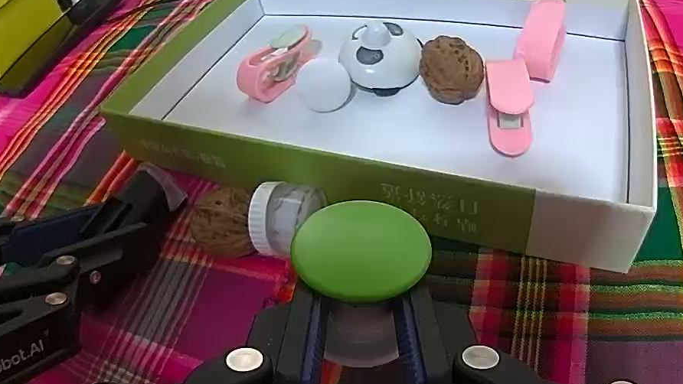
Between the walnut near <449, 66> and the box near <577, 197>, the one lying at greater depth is the walnut.
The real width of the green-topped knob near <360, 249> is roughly three centimetres.
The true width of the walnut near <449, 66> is three centimetres.
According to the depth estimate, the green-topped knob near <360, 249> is eleven centimetres from the camera.
